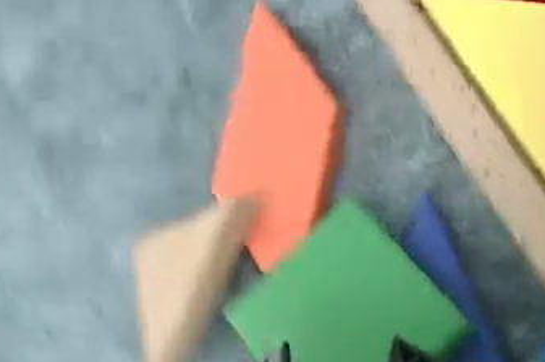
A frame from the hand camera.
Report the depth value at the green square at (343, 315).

13.8 centimetres

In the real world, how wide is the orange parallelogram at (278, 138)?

2.7 centimetres

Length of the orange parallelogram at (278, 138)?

4.8 centimetres

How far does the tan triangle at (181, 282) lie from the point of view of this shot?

15.8 centimetres

